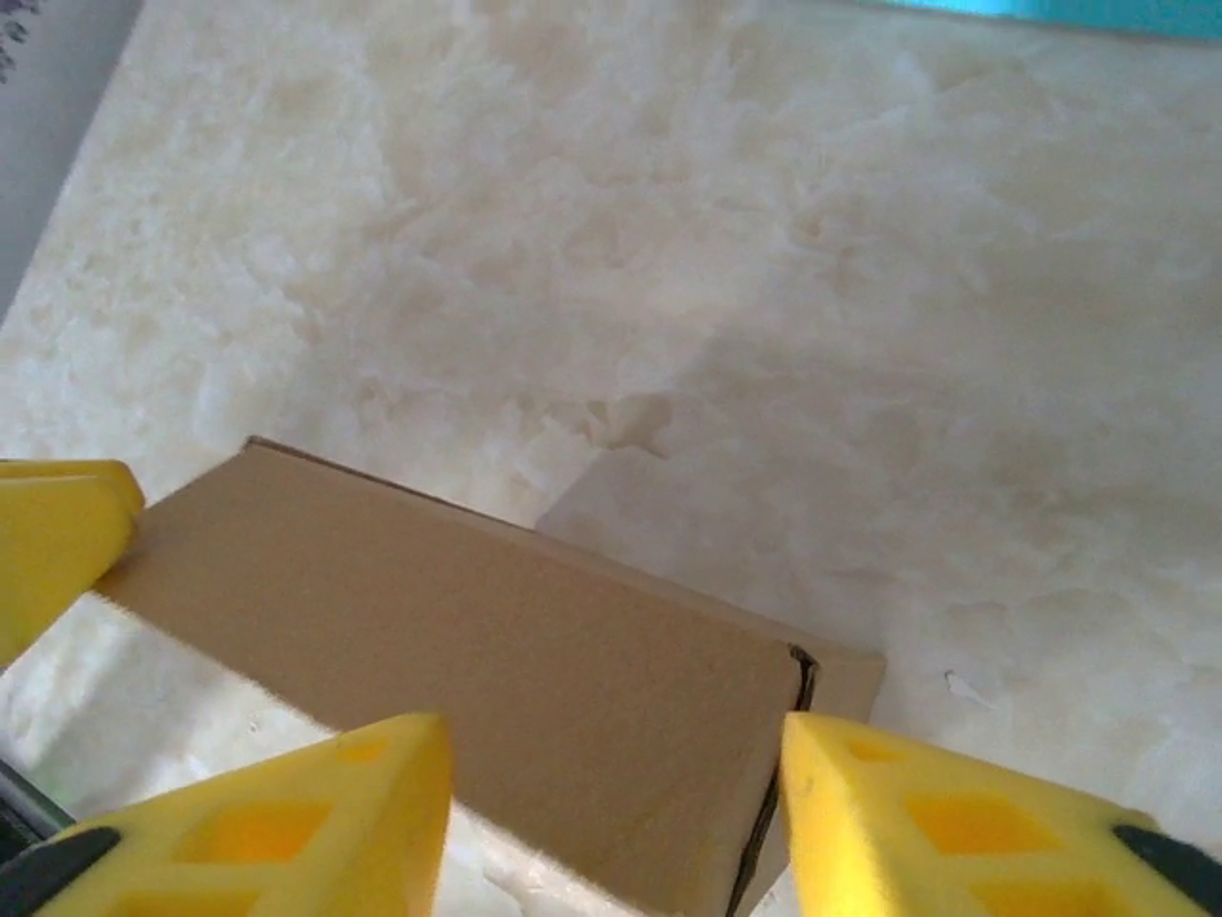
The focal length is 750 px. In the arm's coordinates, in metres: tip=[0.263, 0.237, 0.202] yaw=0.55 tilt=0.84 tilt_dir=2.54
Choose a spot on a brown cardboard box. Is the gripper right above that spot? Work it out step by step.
Brown cardboard box: at (613, 702)
Where the gripper would land: (717, 734)
Offset right in the image ≈ -0.019 m
Offset up in the image ≈ 0.006 m
Image right, in the arm's axes = (cos(yaw), sin(yaw)) = (cos(0.55), sin(0.55)) = (0.853, 0.523)
Image up, in the arm's axes = (-sin(yaw), cos(yaw)) = (-0.523, 0.853)
Move = offset right × image right + offset up × image up = -0.019 × (0.853, 0.523) + 0.006 × (-0.523, 0.853) = (-0.019, -0.005) m
New position = tip + move = (0.263, 0.237) + (-0.019, -0.005) = (0.244, 0.232) m
Distance to move = √((-0.019)² + (-0.005)²) = 0.01965 m
Lined up (within 0.02 m)? 0.01965 < 0.02, so yes
